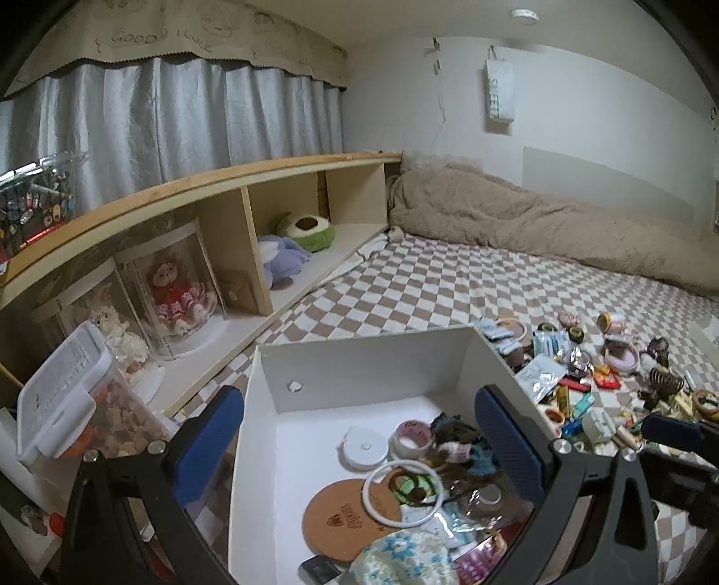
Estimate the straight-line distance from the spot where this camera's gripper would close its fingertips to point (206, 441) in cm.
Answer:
7.5

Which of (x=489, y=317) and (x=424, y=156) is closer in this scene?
(x=489, y=317)

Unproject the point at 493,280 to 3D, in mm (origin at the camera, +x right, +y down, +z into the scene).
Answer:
(380, -80, 697)

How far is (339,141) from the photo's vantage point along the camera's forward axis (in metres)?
1.182

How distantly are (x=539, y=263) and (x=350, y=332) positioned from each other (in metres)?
0.719

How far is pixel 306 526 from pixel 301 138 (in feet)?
3.814

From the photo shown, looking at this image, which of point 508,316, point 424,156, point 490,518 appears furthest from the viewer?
point 424,156

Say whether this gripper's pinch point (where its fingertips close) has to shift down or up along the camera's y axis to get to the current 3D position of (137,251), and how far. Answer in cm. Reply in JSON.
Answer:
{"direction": "up", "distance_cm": 12.3}

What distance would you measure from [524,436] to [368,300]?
0.543 metres

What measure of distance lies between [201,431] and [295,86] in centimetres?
117.6

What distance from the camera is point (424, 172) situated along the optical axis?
0.965 meters

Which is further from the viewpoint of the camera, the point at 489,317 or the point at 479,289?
the point at 479,289

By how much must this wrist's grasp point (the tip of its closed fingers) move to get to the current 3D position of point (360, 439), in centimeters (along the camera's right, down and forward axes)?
(0.5, 11.7, 16.7)

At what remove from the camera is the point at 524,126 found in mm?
856

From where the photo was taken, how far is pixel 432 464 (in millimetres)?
266

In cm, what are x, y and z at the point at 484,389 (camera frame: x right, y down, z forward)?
(5.2, 3.2, 10.0)

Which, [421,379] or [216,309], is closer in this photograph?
[421,379]

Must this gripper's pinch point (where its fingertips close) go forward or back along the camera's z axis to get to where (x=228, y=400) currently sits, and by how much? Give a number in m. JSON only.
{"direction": "back", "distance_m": 0.034}

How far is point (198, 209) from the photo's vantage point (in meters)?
0.428

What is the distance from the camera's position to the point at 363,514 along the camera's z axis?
0.706 ft

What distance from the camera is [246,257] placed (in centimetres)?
45.7

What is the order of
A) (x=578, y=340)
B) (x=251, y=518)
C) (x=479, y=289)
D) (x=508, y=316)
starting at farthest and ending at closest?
(x=479, y=289), (x=508, y=316), (x=578, y=340), (x=251, y=518)

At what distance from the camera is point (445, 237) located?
3.068ft

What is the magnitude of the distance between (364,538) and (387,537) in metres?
0.029

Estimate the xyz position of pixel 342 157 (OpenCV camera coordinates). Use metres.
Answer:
(-0.037, -0.397, 0.649)

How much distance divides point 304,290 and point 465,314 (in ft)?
1.186

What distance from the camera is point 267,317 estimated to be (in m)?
0.512
